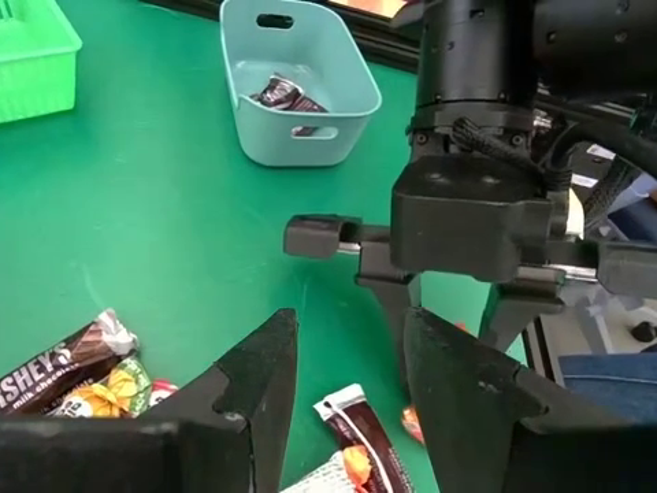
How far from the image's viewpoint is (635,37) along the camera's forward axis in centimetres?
15.9

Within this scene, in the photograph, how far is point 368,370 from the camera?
10.20 inches

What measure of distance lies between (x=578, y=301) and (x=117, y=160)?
1250 mm

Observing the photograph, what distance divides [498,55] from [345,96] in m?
0.19

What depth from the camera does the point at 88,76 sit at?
344mm

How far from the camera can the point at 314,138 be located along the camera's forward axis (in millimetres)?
315

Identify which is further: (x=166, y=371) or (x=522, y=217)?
(x=166, y=371)

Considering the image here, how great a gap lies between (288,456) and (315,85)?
1.035 feet

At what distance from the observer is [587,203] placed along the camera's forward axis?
591 millimetres

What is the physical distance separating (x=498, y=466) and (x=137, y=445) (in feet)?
0.17

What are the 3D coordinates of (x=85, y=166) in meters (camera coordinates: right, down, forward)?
(-0.167, -0.055, 0.291)

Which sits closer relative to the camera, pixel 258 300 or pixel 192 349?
pixel 192 349

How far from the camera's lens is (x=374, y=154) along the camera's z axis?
37.9 centimetres

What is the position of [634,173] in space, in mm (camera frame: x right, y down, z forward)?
(361, -87, 551)

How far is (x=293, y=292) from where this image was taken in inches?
10.91

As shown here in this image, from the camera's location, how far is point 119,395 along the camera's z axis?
0.19 m

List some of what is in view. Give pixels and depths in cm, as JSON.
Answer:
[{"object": "small orange-and-brown candy", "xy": [359, 467], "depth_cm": 20.7}]

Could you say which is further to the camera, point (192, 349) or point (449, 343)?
point (192, 349)
